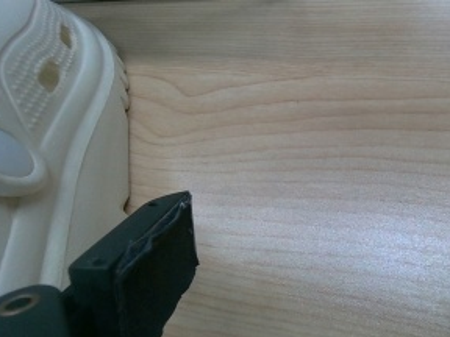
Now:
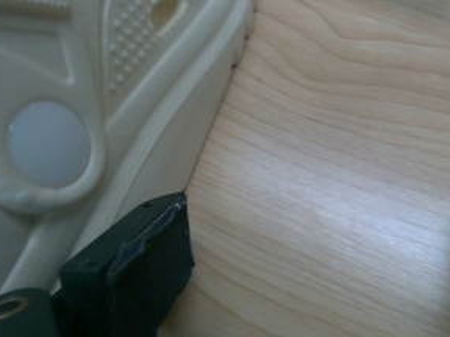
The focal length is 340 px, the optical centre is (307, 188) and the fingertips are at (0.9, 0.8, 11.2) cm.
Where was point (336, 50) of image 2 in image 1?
[183, 108]
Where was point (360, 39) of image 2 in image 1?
[202, 94]
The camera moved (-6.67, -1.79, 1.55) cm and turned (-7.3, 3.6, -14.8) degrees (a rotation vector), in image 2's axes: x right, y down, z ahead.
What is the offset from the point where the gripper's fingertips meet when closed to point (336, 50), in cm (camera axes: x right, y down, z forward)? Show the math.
In image 1: (183, 108)
Lens distortion: small
Corrected for the turn = (183, 108) rotated by (7.3, -3.6, 14.8) degrees = (184, 24)
Disparity in x = 184 - 336 = -152 px
Pixels from centre = 184 - 307 = -123 px
Depth = (focal length * move right - pixels from centre * move ahead) / disparity = (340 * (-6.67) - (-123) * 1.55) / (-152) = (-2267.8 - (-190.65)) / (-152) = -2077.15 / (-152) = 13.7 cm
Right of the camera = (x - centre x) * depth / focal length = (336 - 307) * 13.7 / 340 = 1.2 cm
Down from the camera = (y - centre y) * depth / focal length = (50 - 188) * 13.7 / 340 = -5.6 cm
From the fingertips = (right, down, depth) - fingertips = (1.2, -5.6, 13.7) - (0.9, 0.8, 11.2) = (0.3, -6.4, 2.5) cm
Would closing now pinch that exact spot? no
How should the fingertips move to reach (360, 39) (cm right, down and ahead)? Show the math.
In image 1: (202, 94)
Lens distortion: small
Corrected for the turn = (202, 94) rotated by (7.3, -3.6, 14.8) degrees = (208, 15)
Disparity in x = 208 - 360 = -152 px
Pixels from centre = 208 - 307 = -99 px
Depth = (focal length * move right - pixels from centre * move ahead) / disparity = (340 * (-6.67) - (-99) * 1.55) / (-152) = (-2267.8 - (-153.45)) / (-152) = -2114.35 / (-152) = 13.9 cm
Right of the camera = (x - centre x) * depth / focal length = (360 - 307) * 13.9 / 340 = 2.2 cm
Down from the camera = (y - centre y) * depth / focal length = (39 - 188) * 13.9 / 340 = -6.1 cm
From the fingertips = (right, down, depth) - fingertips = (2.2, -6.1, 13.9) - (0.9, 0.8, 11.2) = (1.3, -6.9, 2.7) cm
Would closing now pinch that exact spot? no
